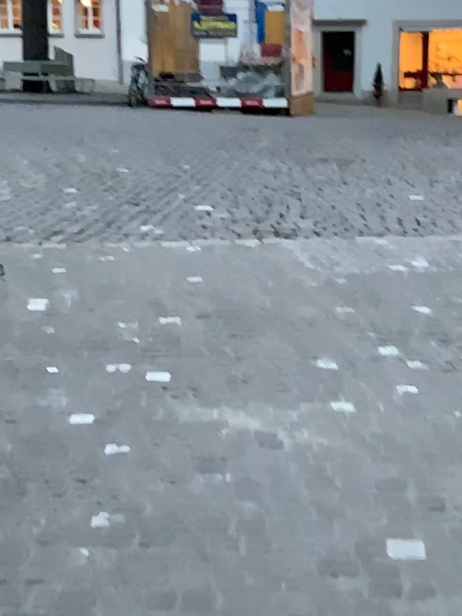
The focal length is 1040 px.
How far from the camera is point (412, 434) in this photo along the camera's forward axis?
12.1 ft

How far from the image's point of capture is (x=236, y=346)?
465cm

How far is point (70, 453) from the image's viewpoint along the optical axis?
343 centimetres

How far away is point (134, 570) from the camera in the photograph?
268 centimetres

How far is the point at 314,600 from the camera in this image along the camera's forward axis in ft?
8.36

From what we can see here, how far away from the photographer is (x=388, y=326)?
496 cm

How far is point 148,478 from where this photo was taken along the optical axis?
326 cm

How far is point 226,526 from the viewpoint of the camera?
294cm
